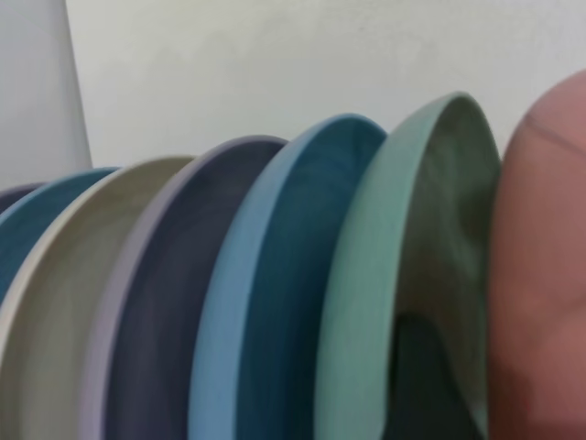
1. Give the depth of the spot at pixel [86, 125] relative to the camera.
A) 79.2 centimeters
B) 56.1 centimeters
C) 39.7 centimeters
C
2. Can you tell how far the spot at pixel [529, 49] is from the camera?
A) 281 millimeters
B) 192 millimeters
A
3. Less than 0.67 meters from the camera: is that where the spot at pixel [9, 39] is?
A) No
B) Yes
B
